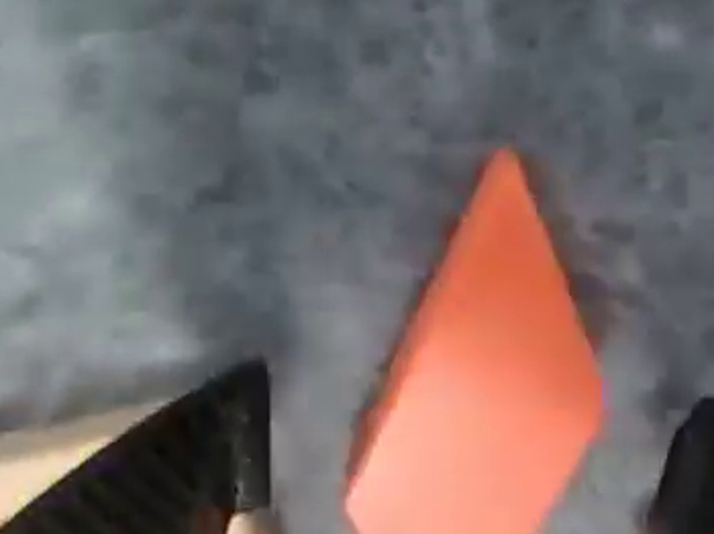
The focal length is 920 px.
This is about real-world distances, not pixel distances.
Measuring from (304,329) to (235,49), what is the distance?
0.04 meters

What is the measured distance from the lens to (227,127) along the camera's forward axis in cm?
11.1

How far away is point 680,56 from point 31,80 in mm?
75

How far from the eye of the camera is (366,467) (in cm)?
11.8

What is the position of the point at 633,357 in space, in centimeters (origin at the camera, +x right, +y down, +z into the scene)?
(3.5, 1.1, 12.0)

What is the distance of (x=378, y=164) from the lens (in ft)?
0.37

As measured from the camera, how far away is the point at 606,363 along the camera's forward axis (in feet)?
0.40

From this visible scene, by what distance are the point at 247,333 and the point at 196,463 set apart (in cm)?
2.2

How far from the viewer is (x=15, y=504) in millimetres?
123

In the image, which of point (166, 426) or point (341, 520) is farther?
point (341, 520)

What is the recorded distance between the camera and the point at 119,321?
0.397 feet

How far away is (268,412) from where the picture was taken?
0.399 ft

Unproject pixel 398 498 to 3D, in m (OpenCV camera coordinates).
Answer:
(0.005, 0.029, 0.119)

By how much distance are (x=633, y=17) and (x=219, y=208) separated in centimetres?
5.3

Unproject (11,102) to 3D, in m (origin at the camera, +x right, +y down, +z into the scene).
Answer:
(-0.042, -0.020, 0.111)

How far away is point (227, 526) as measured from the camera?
113 millimetres

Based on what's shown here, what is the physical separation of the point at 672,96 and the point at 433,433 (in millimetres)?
48

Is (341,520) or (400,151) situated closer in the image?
(400,151)

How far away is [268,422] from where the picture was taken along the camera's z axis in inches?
4.78

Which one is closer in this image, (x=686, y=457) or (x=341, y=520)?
(x=686, y=457)

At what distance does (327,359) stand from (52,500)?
0.133 ft
